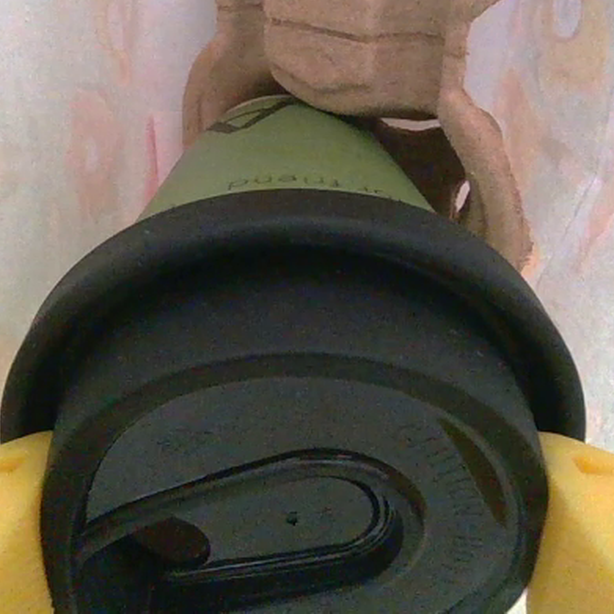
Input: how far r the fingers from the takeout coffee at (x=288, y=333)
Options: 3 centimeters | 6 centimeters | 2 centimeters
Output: 3 centimeters
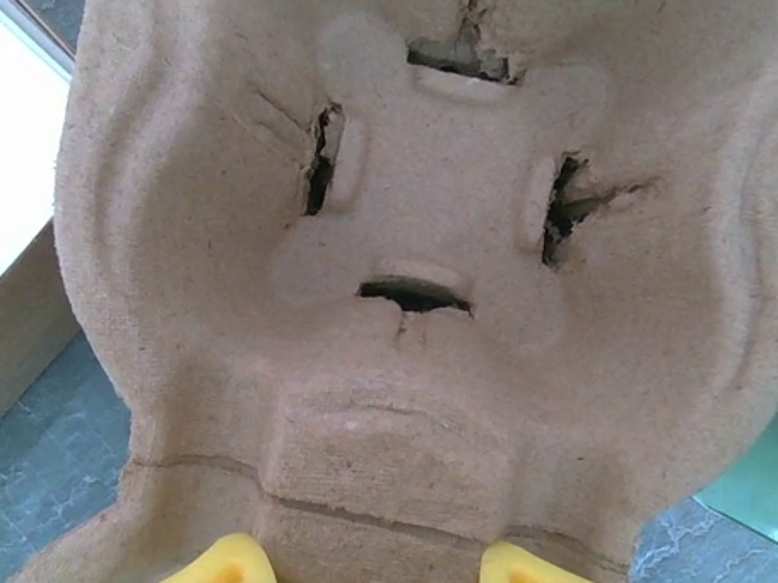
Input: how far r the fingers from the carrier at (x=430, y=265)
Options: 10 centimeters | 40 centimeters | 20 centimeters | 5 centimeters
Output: 5 centimeters
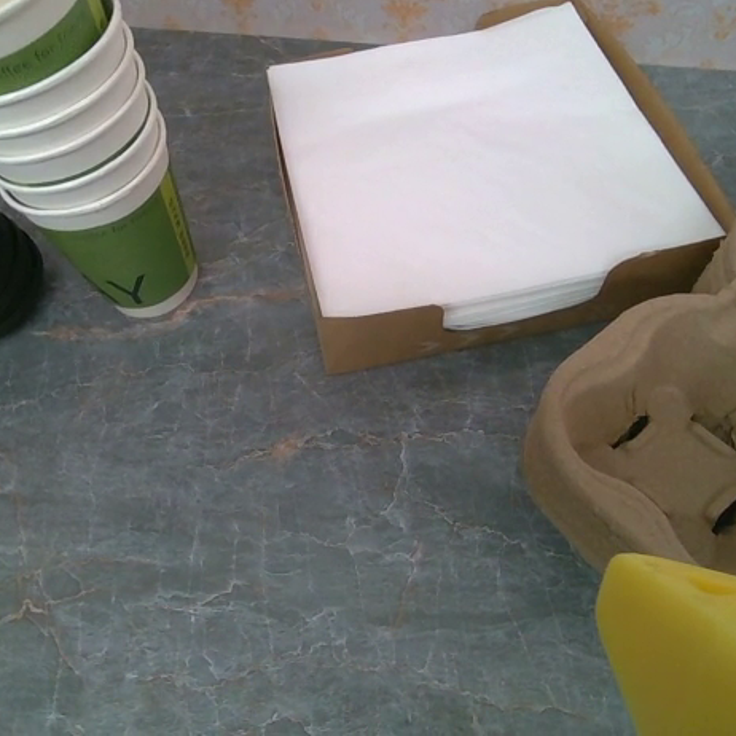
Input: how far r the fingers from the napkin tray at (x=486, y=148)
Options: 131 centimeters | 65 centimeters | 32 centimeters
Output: 32 centimeters
